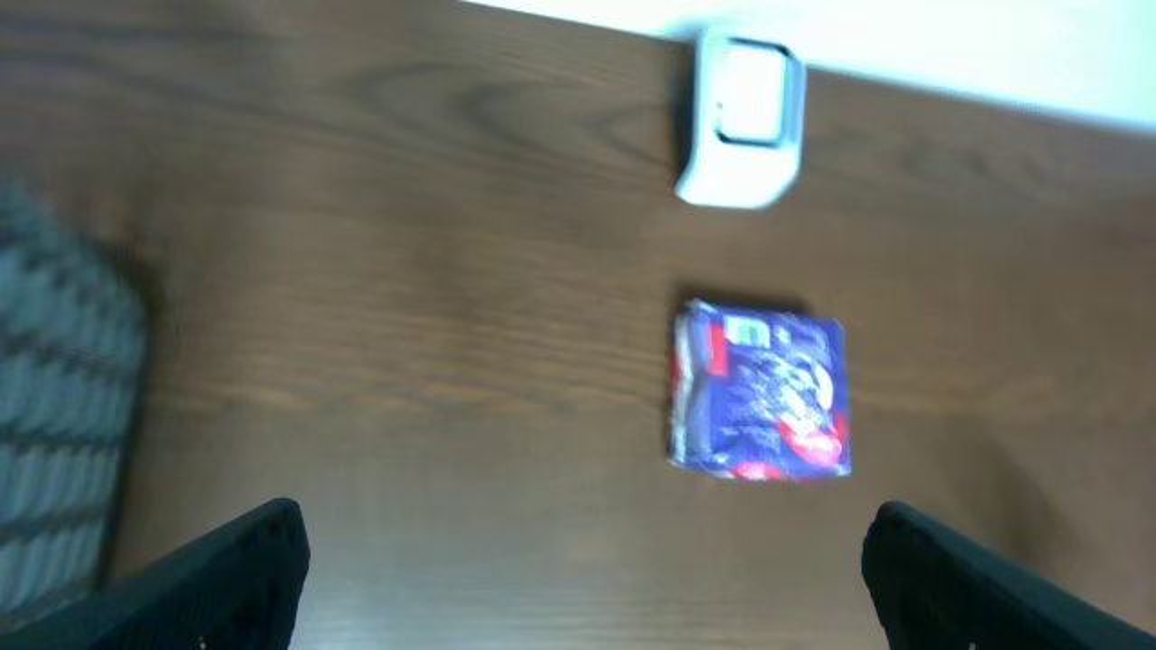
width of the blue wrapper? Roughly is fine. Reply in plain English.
About 13 cm.

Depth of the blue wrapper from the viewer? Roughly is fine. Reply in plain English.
The depth is 42 cm.

